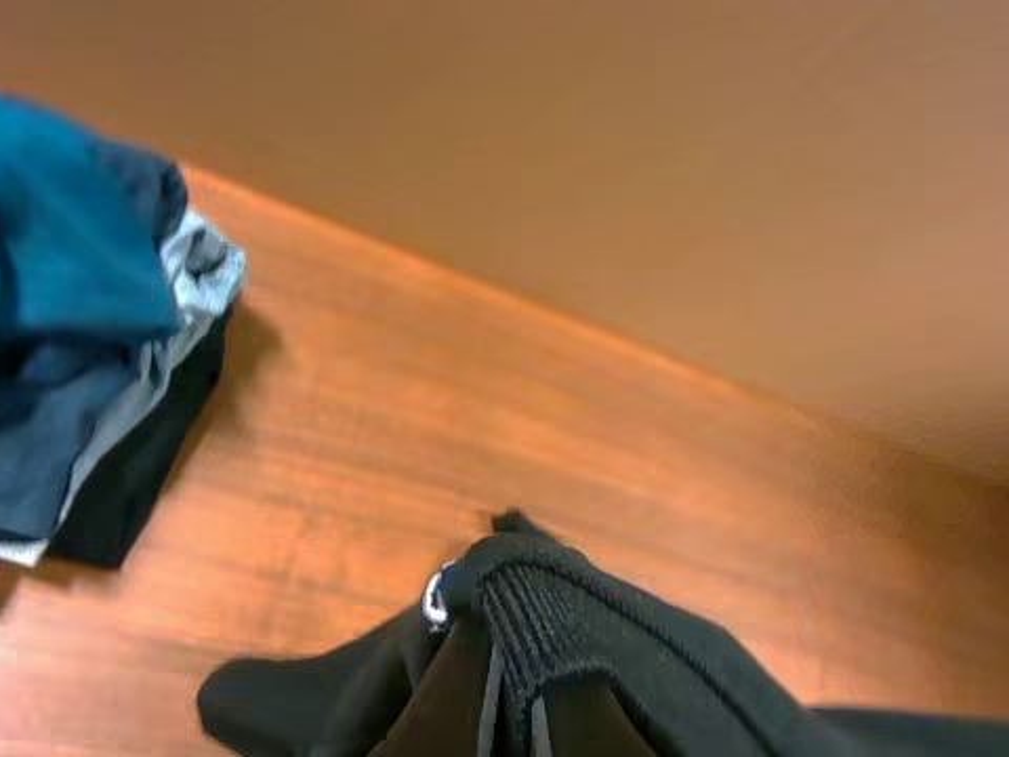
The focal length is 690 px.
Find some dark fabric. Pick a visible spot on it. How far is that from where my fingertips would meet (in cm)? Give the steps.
Where the fingertips would meet: at (515, 621), depth: about 9.5 cm
Dark fabric: at (122, 486), depth: about 42.3 cm
Forward = object depth - fingertip depth = 42.3 - 9.5 = 32.8 cm
Right of the fingertips: about -24.9 cm
Down from the fingertips: about 3.3 cm
Straight-line distance = sqrt(forward^2 + right^2 + down^2) = sqrt(32.8^2 + (-24.9)^2 + 3.3^2) = 41.3 cm
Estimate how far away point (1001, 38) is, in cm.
41.8
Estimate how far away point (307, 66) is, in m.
0.508
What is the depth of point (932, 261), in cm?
57.7
